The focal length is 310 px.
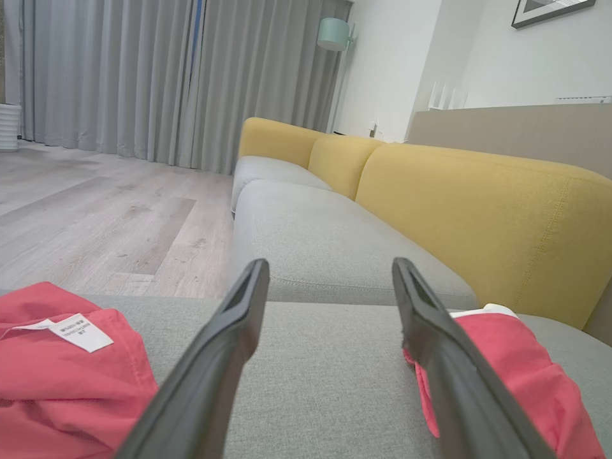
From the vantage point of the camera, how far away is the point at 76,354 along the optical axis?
20.2 centimetres

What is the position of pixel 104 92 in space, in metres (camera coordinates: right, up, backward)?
(-1.940, 1.319, -3.139)

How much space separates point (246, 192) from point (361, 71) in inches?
80.23

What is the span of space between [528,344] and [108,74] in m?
3.891

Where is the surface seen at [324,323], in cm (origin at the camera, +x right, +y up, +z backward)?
(2.4, -11.9, -38.8)

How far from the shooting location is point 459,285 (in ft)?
2.441

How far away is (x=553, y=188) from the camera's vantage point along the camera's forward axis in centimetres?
66.1

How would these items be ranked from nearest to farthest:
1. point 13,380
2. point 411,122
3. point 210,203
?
point 13,380, point 411,122, point 210,203

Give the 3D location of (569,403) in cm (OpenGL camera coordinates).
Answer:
(20.5, -13.6, -21.5)

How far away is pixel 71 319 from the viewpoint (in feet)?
0.754

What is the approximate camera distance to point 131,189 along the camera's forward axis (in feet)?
7.262

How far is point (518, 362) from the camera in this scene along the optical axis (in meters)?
0.254

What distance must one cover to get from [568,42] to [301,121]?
2668 millimetres

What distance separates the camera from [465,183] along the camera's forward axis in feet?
2.985

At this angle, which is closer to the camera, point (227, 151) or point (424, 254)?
point (424, 254)

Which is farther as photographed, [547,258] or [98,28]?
[98,28]

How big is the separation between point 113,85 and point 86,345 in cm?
374.8

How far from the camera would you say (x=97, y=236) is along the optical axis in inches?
54.92

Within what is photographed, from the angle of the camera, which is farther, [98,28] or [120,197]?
[98,28]

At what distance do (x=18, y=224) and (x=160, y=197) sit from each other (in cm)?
85.8

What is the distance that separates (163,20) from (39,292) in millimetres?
3656

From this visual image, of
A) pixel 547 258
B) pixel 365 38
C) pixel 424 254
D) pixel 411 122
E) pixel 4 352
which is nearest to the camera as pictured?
pixel 4 352

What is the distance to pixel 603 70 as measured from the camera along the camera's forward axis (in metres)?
1.066
